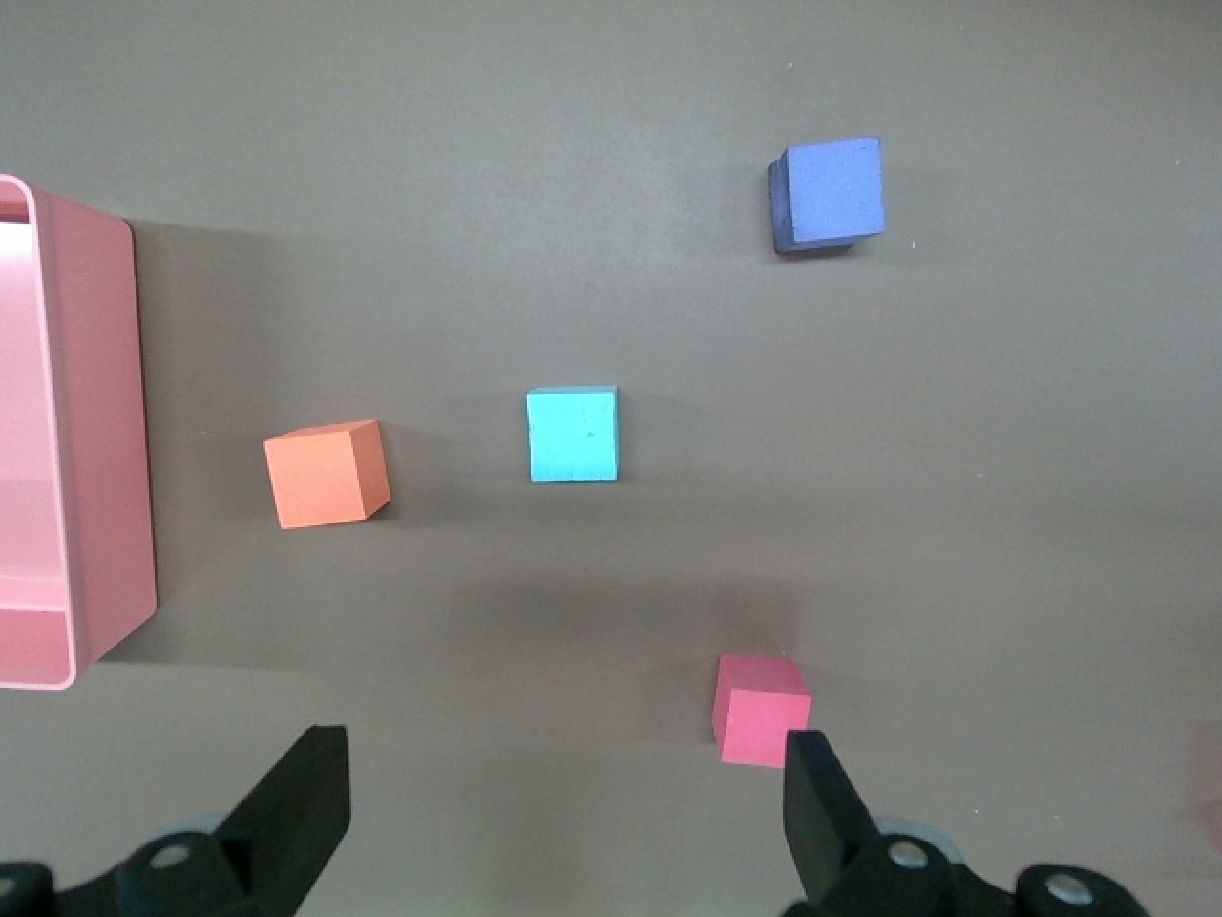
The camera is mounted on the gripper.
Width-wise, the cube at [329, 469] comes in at 0.08 metres.
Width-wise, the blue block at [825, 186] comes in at 0.07 metres.
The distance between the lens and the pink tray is 0.48 metres.
